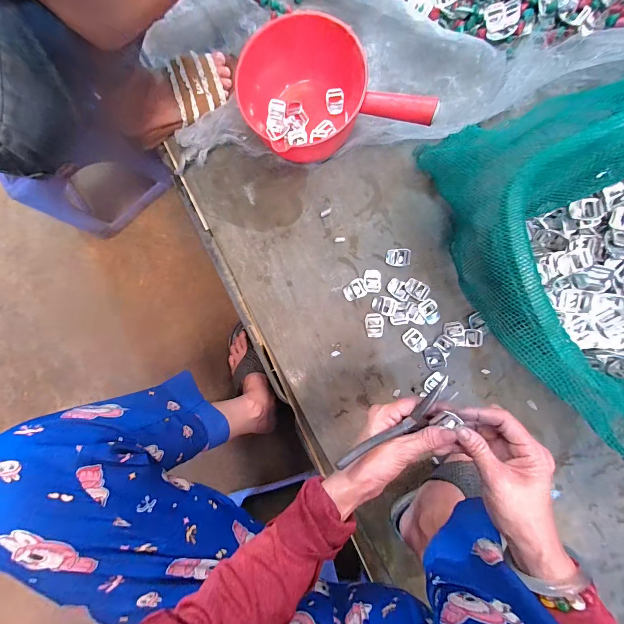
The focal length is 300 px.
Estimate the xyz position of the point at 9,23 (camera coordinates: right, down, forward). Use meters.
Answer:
(-0.308, -0.293, 0.308)

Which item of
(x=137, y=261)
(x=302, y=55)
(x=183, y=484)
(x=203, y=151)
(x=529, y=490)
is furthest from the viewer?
(x=137, y=261)

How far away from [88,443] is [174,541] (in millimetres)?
142

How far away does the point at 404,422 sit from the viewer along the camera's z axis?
0.31 metres

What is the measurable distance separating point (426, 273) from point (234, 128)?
0.40m

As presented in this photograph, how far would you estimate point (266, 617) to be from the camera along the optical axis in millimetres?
268

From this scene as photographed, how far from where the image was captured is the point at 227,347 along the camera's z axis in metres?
0.69

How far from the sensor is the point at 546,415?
468 millimetres

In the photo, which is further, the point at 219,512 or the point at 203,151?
the point at 203,151

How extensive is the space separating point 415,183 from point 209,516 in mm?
561

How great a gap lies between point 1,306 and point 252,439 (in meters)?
0.73

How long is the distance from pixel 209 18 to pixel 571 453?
0.95 m

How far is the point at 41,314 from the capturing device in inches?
30.44

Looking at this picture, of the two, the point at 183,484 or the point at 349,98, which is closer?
the point at 183,484

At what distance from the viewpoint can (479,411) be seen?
285 millimetres

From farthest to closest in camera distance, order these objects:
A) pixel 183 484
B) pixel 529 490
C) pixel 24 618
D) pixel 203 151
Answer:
pixel 24 618
pixel 203 151
pixel 183 484
pixel 529 490

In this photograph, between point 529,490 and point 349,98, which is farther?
point 349,98

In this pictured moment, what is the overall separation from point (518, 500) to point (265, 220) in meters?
0.49

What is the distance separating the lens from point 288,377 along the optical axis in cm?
51.9

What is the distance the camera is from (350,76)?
1.534 ft

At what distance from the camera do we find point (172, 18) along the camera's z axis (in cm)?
53.6

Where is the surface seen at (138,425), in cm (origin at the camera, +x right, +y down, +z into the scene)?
(-21.1, 13.8, 36.7)

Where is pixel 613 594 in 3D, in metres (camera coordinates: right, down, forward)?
(0.467, 0.439, 0.470)
